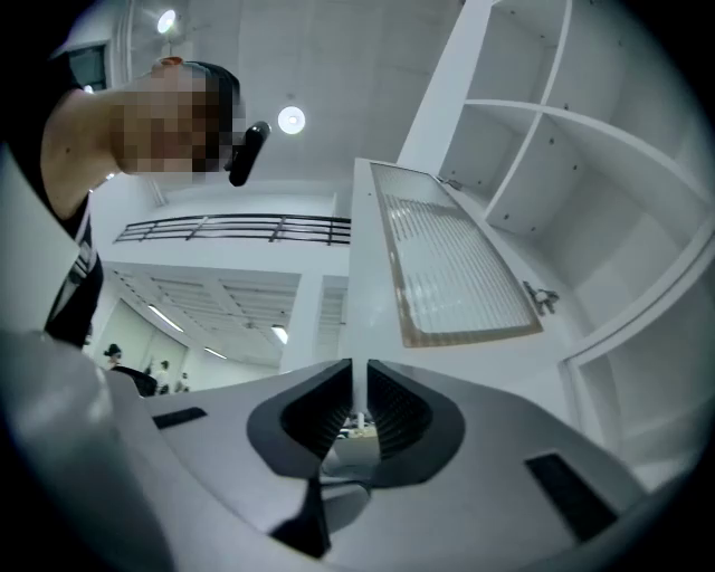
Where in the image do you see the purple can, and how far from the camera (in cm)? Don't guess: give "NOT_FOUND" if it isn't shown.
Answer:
NOT_FOUND
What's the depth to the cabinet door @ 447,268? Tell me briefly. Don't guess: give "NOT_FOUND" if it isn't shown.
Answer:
It's about 19 cm away.
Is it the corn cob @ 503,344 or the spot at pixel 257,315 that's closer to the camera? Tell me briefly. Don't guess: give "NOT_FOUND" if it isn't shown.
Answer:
NOT_FOUND
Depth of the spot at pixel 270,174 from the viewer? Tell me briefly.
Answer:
The spot at pixel 270,174 sits about 313 cm away.
